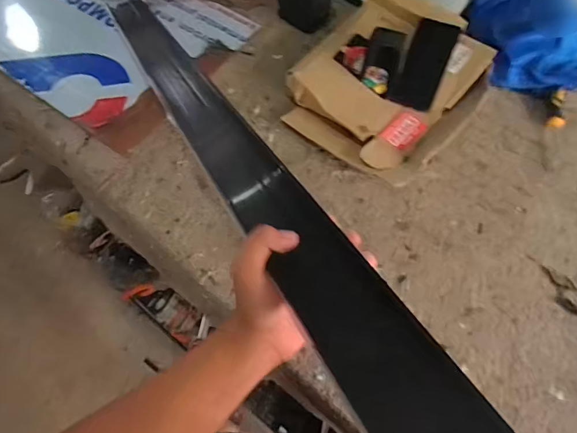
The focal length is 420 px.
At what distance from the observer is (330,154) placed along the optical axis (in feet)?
2.44

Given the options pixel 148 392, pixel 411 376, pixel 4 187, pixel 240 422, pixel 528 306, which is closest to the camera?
pixel 148 392

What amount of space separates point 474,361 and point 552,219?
0.28 meters

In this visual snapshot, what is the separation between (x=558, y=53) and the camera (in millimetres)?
750

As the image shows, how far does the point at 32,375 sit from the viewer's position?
125.3 cm

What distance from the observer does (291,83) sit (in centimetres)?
76.3

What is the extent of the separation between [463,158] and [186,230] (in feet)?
1.59

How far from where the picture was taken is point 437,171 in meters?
0.73

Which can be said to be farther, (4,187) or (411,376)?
(4,187)

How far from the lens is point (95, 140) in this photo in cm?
73.8

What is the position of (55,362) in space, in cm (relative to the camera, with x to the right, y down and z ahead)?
(-73.9, 46.2, 127.5)

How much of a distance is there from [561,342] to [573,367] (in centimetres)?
3.3

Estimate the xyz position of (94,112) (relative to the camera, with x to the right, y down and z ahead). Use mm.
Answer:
(-371, -199, 771)

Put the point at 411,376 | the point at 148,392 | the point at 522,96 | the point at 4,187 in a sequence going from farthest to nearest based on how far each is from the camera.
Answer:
the point at 4,187 > the point at 522,96 > the point at 411,376 > the point at 148,392

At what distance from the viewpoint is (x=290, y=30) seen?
866 mm

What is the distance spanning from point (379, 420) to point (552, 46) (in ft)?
2.21

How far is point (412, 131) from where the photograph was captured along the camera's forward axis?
0.75m

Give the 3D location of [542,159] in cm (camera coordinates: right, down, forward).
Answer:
(43.0, -9.7, 74.7)

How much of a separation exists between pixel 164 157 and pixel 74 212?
0.81m

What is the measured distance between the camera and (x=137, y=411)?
321mm

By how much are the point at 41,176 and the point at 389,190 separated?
1.44 m

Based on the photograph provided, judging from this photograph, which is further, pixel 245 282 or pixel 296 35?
pixel 296 35

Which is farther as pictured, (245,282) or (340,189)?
(340,189)
